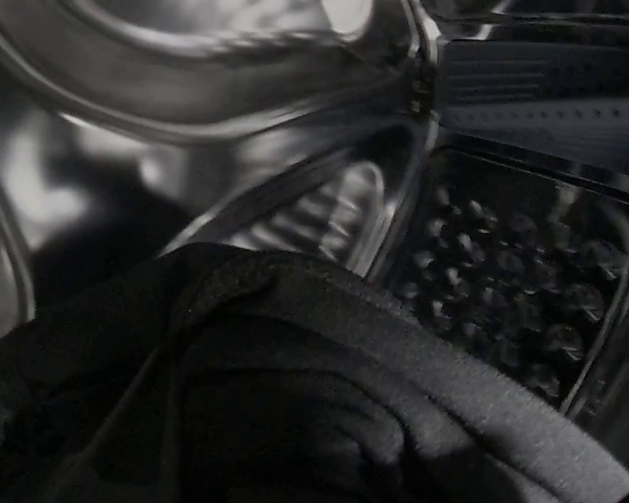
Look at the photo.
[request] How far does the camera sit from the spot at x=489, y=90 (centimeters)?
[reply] 22.1
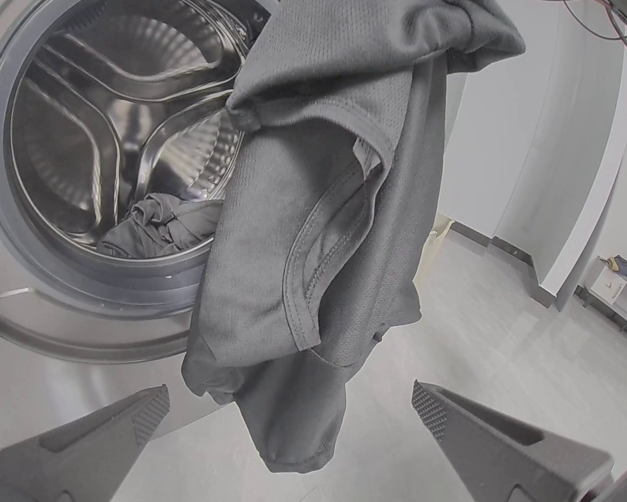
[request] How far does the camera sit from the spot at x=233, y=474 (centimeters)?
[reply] 34.2
